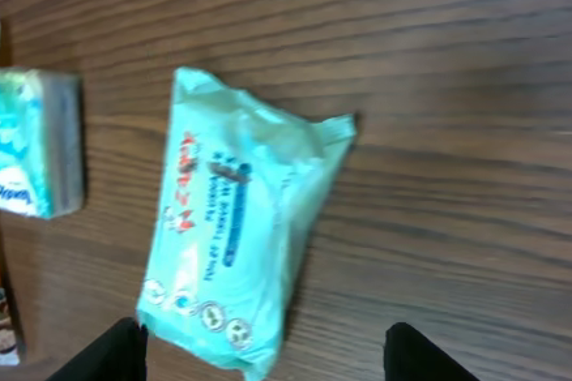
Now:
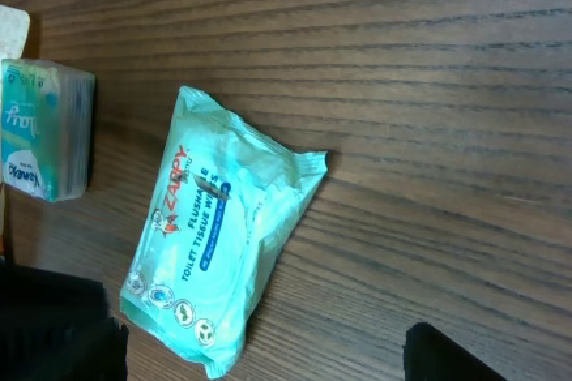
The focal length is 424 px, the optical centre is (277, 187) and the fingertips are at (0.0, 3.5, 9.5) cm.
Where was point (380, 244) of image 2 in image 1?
[420, 208]
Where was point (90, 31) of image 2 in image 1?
[67, 28]
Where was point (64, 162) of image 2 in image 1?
[56, 173]
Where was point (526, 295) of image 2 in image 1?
out of view
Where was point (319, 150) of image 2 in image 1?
[340, 115]
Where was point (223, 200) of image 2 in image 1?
[244, 183]
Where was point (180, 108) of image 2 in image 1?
[180, 93]
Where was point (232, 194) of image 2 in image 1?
[253, 174]
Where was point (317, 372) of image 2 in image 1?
[367, 359]
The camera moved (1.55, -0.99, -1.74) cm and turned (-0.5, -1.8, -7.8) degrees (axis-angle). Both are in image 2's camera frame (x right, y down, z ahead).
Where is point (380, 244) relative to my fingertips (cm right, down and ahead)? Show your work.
Same point in image 1: (420, 208)
Lens distortion: small
With the camera's turn undone = (420, 208) rotated by (0.5, 1.8, 7.8) degrees = (431, 225)
Disparity in x = 431 - 380 = 51 px
Pixels from centre = 431 - 277 = 154 px
Depth = (focal length * move right - pixels from centre * move ahead) / disparity = (424 * 1.55 - 154 * (-1.74)) / 51 = (657.2 - (-267.96)) / 51 = 925.16 / 51 = 18.1 cm
Right of the camera = (x - centre x) * depth / focal length = (380 - 277) * 18.1 / 424 = 4.4 cm
Down from the camera = (y - centre y) * depth / focal length = (244 - 187) * 18.1 / 424 = 2.4 cm
From the fingertips = (right, down, depth) - fingertips = (4.4, 2.4, 18.1) - (0.0, 3.5, 9.5) = (4.4, -1.1, 8.6) cm
If I closed now, would that point be between the fingertips? no
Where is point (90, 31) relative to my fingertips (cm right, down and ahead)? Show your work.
Same point in image 1: (67, 28)
Lens distortion: small
With the camera's turn undone = (67, 28) rotated by (0.5, 1.8, 7.8) degrees = (106, 0)
Disparity in y = 0 - 31 = -31 px
Pixels from centre = 0 - 187 = -187 px
Depth = (focal length * move down - pixels from centre * move ahead) / disparity = (424 * (-0.99) - (-187) * (-1.74)) / (-31) = (-419.76 - 325.38) / (-31) = -745.14 / (-31) = 24.0 cm
Right of the camera = (x - centre x) * depth / focal length = (90 - 277) * 24.0 / 424 = -10.6 cm
Down from the camera = (y - centre y) * depth / focal length = (31 - 187) * 24.0 / 424 = -8.8 cm
From the fingertips = (right, down, depth) - fingertips = (-10.6, -8.8, 24.0) - (0.0, 3.5, 9.5) = (-10.6, -12.3, 14.5) cm
If I closed now, would that point be between the fingertips? no
